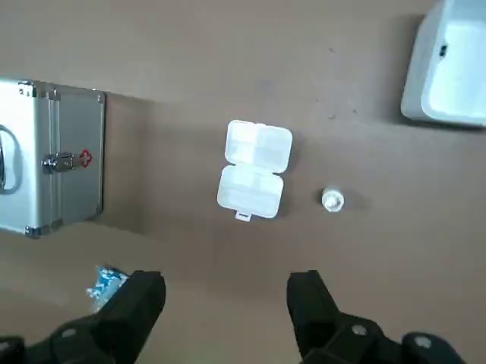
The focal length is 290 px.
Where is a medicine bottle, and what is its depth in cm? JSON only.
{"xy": [332, 199], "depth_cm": 45.4}
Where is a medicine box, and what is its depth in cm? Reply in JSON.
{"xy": [254, 177], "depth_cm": 50.8}
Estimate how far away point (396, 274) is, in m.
0.49
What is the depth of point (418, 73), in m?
0.37
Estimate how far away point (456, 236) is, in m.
0.46
